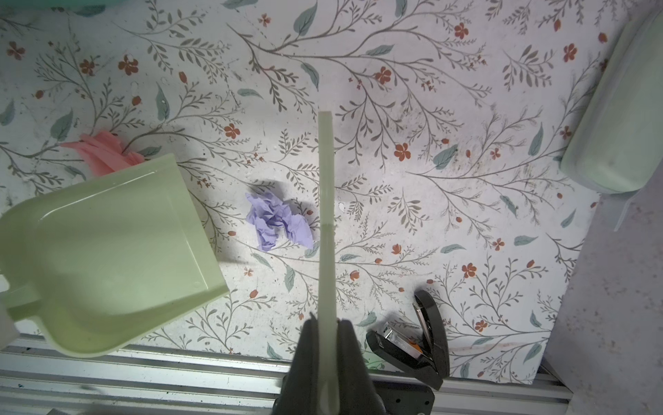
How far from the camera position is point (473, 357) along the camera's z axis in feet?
1.015

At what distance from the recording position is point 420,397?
31.4 centimetres

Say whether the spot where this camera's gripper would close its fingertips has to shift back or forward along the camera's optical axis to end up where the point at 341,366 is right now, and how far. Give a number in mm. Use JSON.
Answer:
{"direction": "back", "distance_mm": 24}

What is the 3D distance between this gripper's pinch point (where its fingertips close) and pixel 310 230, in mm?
167

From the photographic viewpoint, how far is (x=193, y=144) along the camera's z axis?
0.234 metres

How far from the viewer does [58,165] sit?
0.743 feet

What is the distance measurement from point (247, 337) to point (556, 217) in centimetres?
39.9

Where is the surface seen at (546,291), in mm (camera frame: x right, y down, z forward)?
(284, 109, 303)

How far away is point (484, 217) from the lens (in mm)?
276

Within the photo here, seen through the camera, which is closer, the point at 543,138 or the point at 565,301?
the point at 543,138

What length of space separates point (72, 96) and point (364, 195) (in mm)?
295

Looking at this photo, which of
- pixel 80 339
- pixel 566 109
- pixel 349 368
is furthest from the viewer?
pixel 566 109

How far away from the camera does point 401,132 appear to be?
251 millimetres

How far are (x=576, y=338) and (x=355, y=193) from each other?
39.6 cm

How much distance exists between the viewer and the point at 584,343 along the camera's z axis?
1.084ft

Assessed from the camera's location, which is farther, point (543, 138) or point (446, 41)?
point (543, 138)

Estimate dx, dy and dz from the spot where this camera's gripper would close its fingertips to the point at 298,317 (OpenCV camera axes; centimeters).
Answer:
(-3.5, 7.8, 18.2)

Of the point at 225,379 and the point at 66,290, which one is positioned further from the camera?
the point at 225,379

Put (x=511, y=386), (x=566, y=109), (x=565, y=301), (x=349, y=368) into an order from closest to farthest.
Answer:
(x=349, y=368) < (x=566, y=109) < (x=511, y=386) < (x=565, y=301)

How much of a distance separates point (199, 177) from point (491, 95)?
32.3cm

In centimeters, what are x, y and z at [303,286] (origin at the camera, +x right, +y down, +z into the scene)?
(-3.0, 9.2, 27.0)

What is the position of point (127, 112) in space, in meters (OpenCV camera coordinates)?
(-0.195, -0.081, 0.224)

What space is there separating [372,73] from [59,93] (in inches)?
11.76

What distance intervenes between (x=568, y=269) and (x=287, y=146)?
0.383 meters

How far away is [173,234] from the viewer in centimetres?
21.5

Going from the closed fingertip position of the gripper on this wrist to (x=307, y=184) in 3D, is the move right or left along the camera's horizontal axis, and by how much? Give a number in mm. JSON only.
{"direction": "left", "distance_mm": 23}

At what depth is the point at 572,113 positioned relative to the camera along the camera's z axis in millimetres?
265
